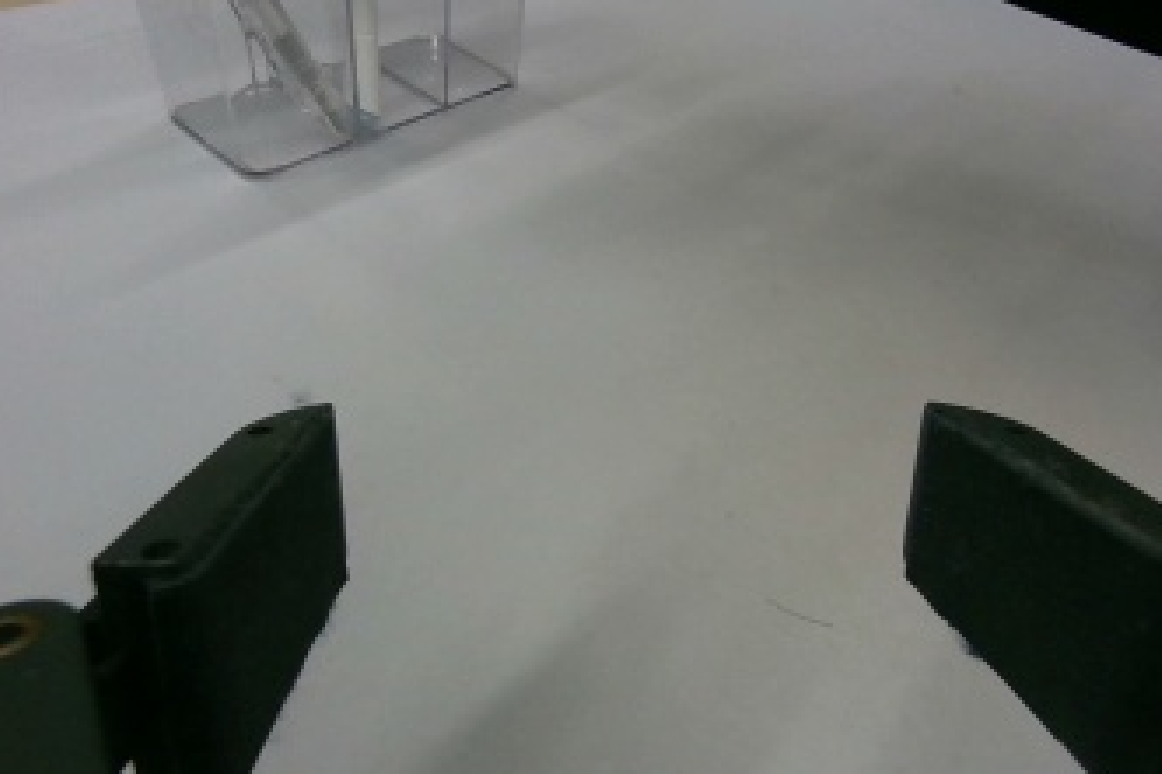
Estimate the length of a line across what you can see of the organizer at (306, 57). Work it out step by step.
Actual size ≈ 13.3 cm
Opposite edges: (159, 73), (516, 73)
Size in the image = 516 - 159 = 357 px
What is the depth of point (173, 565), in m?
0.062
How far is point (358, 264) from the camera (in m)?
0.230
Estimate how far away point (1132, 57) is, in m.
0.441
